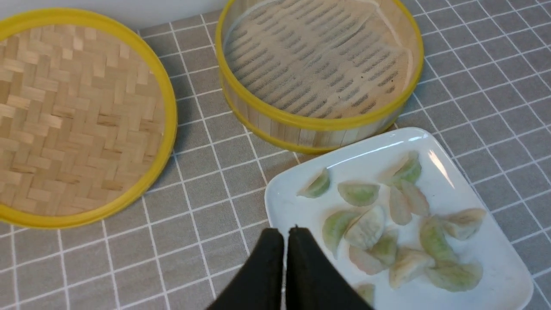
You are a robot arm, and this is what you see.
The nearer to the camera, of the point at (112, 294) and the point at (465, 38), is the point at (112, 294).
